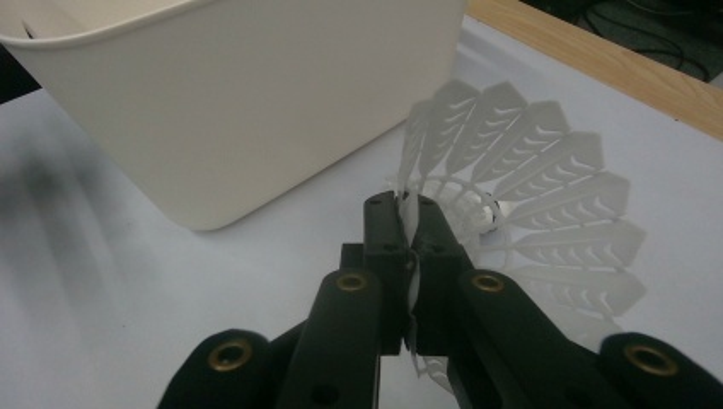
> Say the depth of the spot at <227, 292>. No need to be exact.
about 23 centimeters
> Give an estimate of the distance between the spot at <505, 38> and the spot at <442, 70>. No need to be exact.
about 14 centimeters
> Depth reading at the spot at <244, 254>? No need to be exact.
about 24 centimeters
> Where along the depth axis is the spot at <234, 138>, counting from the camera? No need to be exact.
about 19 centimeters
> By how much does the camera's distance to the spot at <442, 70> exceed its distance to the spot at <302, 40>? No need to be exact.
about 10 centimeters
> Is the spot at <624, 43> nearer the camera than the spot at <505, 38>, or is it the reverse?
the spot at <505, 38>
